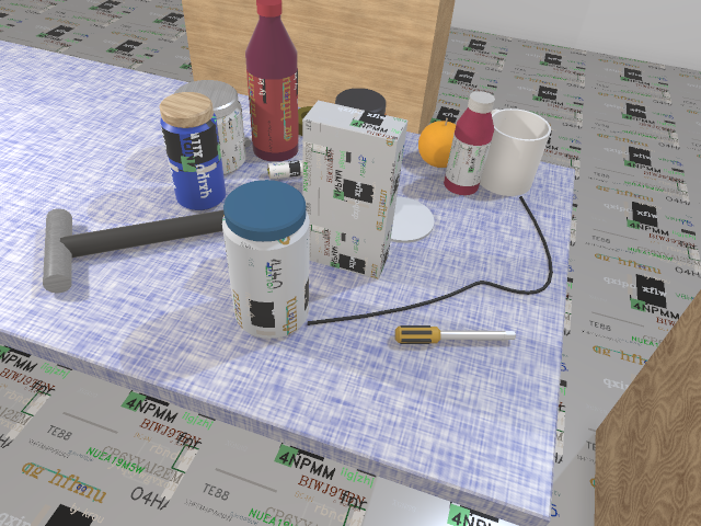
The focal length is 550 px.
### The surface at (256,191) or the surface at (329,87), farther from camera? Reply in plain English.
Of the pair the surface at (256,191) and the surface at (329,87), the one farther out is the surface at (329,87).

### Distance of the hammer @ (111,240) from the lens, in meters? Reply in plain English.
Along the camera's viewing axis, the hammer @ (111,240) is 0.610 metres out.

### Less than 0.2 metres between the lens and the box @ (351,185)?
nope

